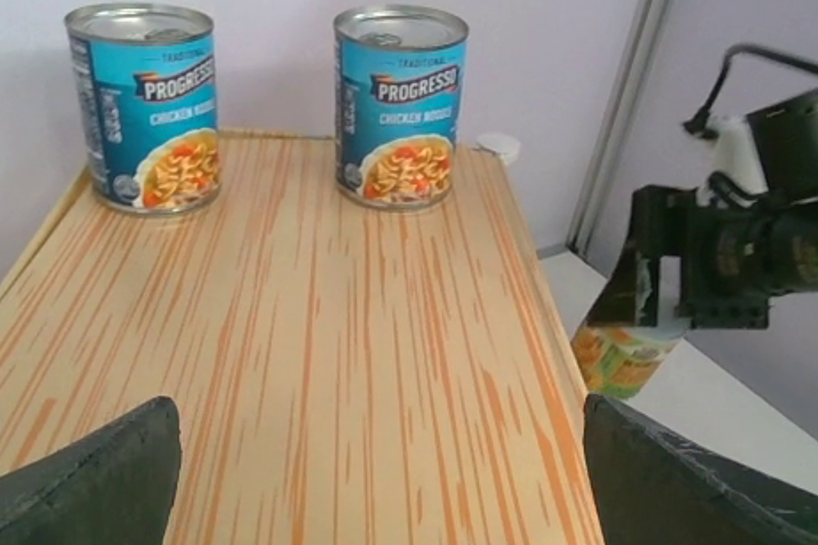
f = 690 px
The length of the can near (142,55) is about 13.2 cm.
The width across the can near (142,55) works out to 7.9 cm.
